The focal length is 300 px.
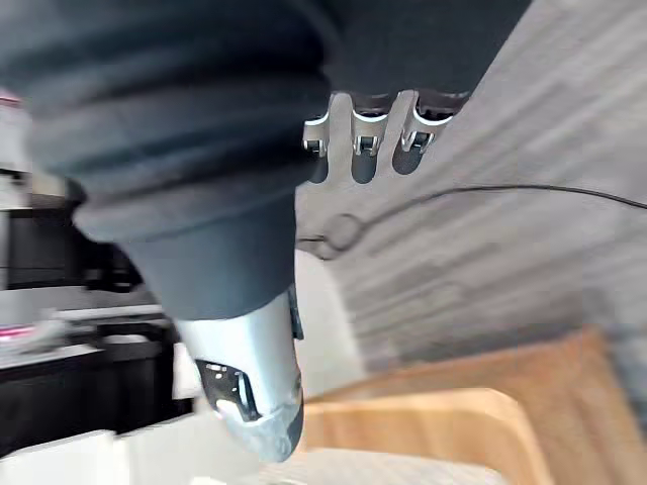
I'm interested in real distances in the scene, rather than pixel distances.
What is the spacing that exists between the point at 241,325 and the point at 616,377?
605 mm

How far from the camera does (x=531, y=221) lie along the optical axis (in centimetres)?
52.1

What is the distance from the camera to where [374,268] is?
782mm

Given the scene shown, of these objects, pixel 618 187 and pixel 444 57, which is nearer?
pixel 444 57

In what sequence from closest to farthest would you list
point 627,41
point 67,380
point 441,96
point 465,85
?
point 465,85, point 441,96, point 627,41, point 67,380

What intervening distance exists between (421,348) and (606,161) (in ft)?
1.520

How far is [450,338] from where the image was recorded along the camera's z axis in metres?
0.629

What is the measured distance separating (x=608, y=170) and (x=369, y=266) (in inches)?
18.99

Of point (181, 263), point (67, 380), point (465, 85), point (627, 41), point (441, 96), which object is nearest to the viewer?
point (181, 263)

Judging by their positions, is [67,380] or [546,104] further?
[67,380]

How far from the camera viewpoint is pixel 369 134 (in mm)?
154

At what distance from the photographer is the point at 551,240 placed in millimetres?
499

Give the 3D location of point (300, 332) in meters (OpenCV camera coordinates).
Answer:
(-0.004, 0.025, 0.095)

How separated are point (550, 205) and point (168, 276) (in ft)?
2.009

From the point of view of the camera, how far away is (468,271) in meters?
0.602

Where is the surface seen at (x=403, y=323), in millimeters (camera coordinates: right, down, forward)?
(211, 165, 715)

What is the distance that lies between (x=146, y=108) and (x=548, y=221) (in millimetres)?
617

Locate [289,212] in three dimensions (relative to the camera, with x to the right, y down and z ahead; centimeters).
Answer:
(-0.5, -0.9, 6.5)

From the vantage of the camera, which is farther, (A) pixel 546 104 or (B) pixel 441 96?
(A) pixel 546 104

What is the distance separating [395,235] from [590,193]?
0.358 meters

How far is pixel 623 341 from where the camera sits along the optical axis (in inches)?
16.88

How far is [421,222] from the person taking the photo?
68.3 centimetres

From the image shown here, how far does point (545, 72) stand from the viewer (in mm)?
506
